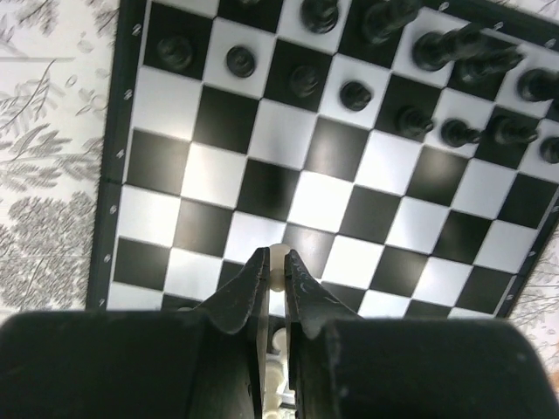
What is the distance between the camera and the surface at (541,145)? 19.7 centimeters
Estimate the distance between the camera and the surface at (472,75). 17.4 centimeters
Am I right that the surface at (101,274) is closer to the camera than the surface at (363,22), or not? No
